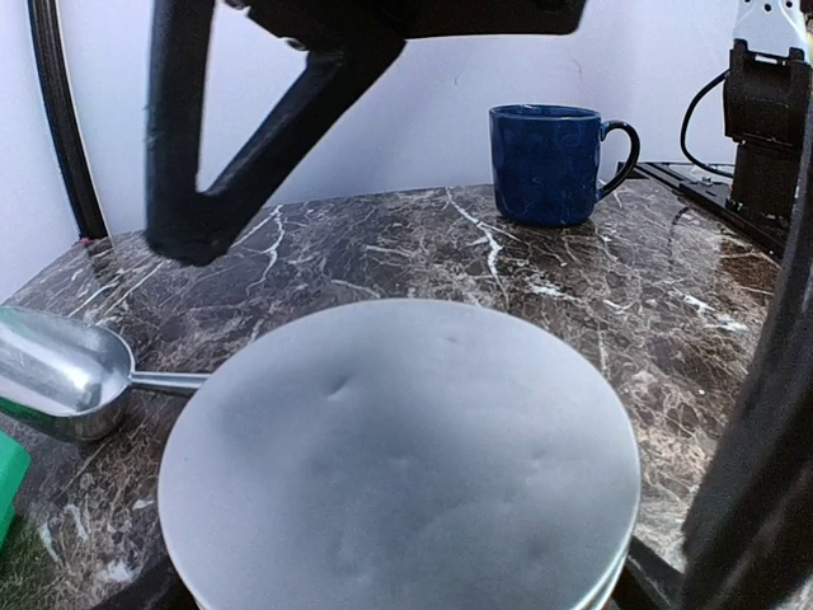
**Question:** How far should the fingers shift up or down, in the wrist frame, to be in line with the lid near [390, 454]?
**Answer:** up 39 mm

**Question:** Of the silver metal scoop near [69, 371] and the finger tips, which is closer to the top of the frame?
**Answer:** the silver metal scoop near [69, 371]

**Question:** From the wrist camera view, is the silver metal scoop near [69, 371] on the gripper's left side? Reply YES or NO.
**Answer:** YES

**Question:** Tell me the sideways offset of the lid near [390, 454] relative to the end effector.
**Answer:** left 3 mm

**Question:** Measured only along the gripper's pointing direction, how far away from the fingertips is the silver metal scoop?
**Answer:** 75 mm

